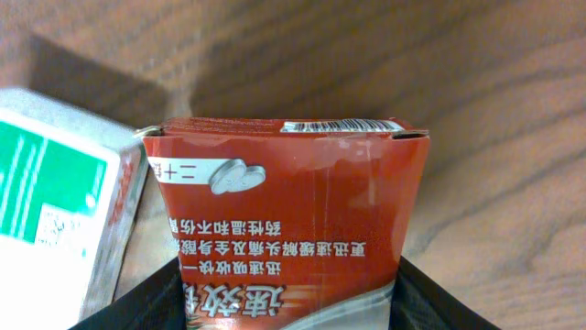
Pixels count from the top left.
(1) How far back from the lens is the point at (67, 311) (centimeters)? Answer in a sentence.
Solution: The point at (67, 311) appears at a camera distance of 9.4 cm.
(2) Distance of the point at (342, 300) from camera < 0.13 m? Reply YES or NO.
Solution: YES
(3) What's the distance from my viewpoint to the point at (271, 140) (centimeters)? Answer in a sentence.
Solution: From the viewpoint of this photo, the point at (271, 140) is 6.3 cm away.
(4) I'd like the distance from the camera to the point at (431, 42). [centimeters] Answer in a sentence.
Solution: The point at (431, 42) lies at roughly 9.0 cm from the camera.
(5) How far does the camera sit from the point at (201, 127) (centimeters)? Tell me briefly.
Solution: The point at (201, 127) sits 6.8 cm from the camera.
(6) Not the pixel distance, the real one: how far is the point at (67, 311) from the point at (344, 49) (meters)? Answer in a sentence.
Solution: The segment joining the point at (67, 311) and the point at (344, 49) has a length of 0.121 m.
